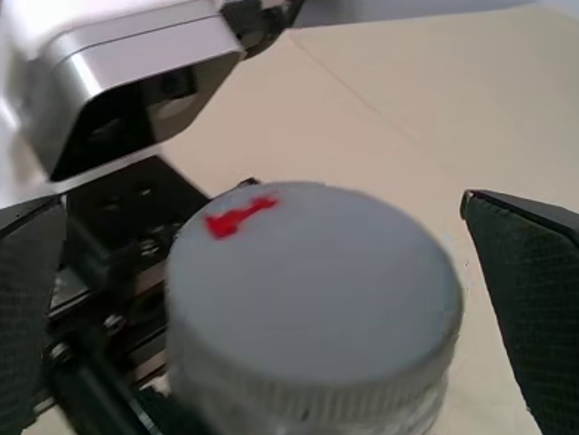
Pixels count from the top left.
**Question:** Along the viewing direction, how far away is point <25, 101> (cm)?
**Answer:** 11.8

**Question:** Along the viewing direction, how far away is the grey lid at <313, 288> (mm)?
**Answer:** 90

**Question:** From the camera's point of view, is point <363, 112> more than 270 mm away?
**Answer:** Yes.

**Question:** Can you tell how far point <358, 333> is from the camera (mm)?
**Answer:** 85

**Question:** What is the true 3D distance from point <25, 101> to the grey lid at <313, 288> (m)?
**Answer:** 0.075

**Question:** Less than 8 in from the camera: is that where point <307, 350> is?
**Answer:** Yes.

